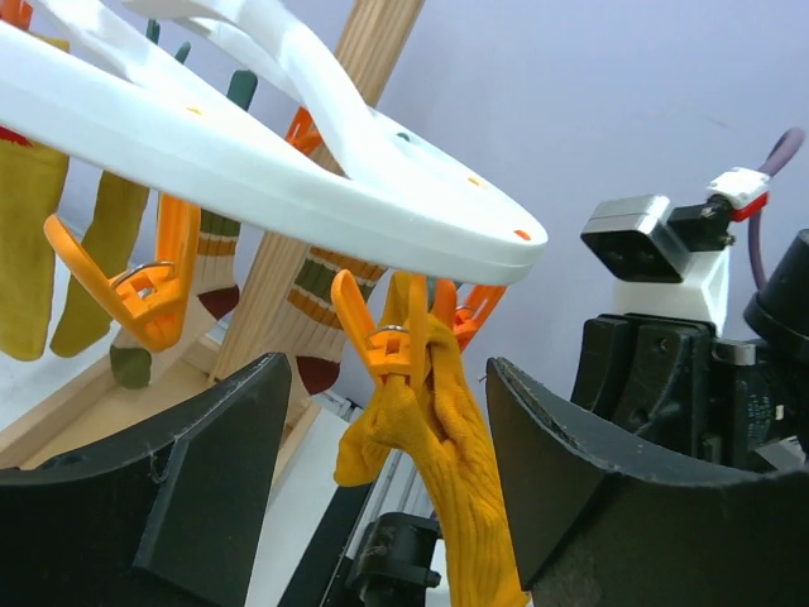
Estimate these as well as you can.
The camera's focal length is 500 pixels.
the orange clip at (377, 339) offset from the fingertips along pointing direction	2 cm.
